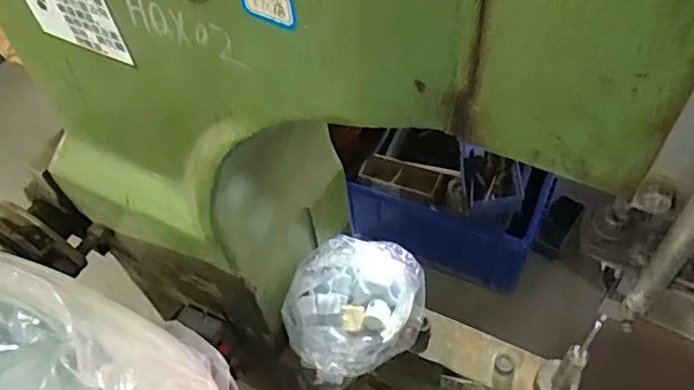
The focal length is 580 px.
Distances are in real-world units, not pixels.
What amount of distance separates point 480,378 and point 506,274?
1156 millimetres

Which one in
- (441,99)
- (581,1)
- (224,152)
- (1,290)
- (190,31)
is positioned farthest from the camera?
(1,290)

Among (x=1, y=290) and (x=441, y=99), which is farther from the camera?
(x=1, y=290)

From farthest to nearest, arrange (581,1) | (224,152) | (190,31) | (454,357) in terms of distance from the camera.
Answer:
(454,357) → (224,152) → (190,31) → (581,1)

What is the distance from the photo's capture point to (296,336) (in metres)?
0.531

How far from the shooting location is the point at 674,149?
0.666ft

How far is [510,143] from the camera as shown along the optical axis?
0.808 ft

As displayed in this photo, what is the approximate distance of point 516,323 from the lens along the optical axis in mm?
1662

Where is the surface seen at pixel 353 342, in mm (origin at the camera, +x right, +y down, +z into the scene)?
(6, 135, 539)

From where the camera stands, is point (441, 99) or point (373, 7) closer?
point (373, 7)

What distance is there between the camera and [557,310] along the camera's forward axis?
1.634 metres

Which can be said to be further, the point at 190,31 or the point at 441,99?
the point at 190,31

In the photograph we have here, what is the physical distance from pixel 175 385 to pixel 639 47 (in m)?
0.296

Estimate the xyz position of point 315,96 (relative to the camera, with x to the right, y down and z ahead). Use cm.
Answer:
(-1.4, -4.6, 27.0)

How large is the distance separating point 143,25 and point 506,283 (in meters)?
1.492

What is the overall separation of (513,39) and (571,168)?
0.067 meters

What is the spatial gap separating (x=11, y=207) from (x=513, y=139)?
0.466 metres

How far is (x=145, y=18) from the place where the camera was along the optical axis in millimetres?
292

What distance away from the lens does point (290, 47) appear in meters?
0.250

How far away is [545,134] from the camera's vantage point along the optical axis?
23.3 cm

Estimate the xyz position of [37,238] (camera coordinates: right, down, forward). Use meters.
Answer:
(-0.270, 0.038, 0.519)

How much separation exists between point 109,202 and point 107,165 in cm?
4.2

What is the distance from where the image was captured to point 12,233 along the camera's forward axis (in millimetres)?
514
